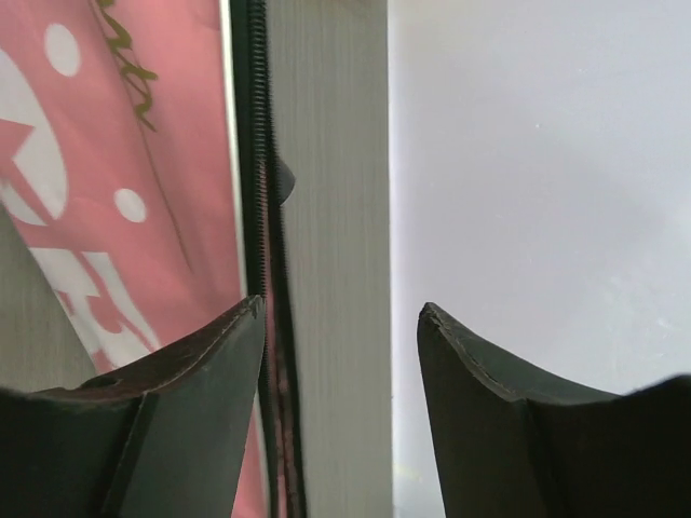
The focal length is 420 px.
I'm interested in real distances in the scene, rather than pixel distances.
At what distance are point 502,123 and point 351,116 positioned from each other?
23.3cm

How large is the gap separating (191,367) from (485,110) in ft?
2.212

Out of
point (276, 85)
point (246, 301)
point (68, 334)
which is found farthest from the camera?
point (276, 85)

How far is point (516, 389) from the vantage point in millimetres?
73

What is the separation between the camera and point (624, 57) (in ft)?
1.840

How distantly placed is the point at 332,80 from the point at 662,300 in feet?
1.726

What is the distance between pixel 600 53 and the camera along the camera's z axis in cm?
57.6

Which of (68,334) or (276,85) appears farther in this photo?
(276,85)

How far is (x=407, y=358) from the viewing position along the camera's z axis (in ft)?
2.392

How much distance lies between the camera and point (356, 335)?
62.3 centimetres

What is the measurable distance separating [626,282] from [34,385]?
65.3 centimetres

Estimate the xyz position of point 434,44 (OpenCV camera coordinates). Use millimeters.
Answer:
(146, -357, 702)

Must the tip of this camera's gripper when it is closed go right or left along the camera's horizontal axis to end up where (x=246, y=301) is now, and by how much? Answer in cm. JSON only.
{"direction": "left", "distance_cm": 3.0}

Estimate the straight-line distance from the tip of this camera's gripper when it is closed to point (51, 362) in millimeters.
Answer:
260

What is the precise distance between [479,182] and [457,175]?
1.55 inches

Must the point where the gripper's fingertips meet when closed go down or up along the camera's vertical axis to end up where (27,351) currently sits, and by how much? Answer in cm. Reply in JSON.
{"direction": "down", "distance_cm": 4.5}

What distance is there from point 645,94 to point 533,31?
18.1 cm

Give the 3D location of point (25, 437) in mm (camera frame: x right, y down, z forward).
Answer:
(-34, 19, 44)

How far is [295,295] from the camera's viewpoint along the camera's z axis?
513mm

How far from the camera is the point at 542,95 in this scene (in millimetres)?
615

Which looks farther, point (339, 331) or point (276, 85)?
point (339, 331)

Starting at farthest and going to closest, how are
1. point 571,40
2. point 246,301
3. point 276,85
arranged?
point 571,40
point 276,85
point 246,301

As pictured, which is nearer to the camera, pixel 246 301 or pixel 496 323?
pixel 246 301

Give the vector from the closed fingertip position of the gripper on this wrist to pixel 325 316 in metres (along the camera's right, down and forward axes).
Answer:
(-0.026, 0.059, 0.412)

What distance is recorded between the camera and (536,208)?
2.036ft

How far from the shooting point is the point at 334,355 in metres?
0.575

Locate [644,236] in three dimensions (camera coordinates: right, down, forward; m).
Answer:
(0.391, -0.029, 0.551)
